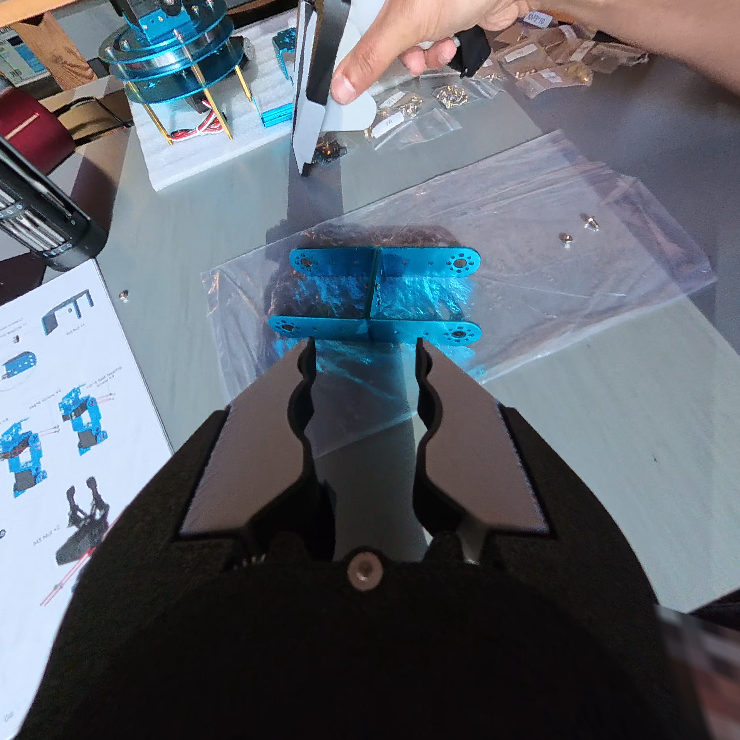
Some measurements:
> How far off is the point at (673, 41) from whoever took this picture?
It's roughly 198 mm from the lens.
> How far off is the point at (344, 388) from whoever took this picture?
It's roughly 188 mm from the lens.
> How far off is the point at (619, 152) from whoever took this picture?
It's roughly 237 mm from the lens.
> How far off is the point at (183, 160) from whoever took this picture?
It's roughly 314 mm from the lens.
> How far off is the point at (482, 395) from whoever took this picture?
It's roughly 98 mm from the lens.
> How far off is the point at (641, 332) from whoever took this picture?
It's roughly 177 mm from the lens.
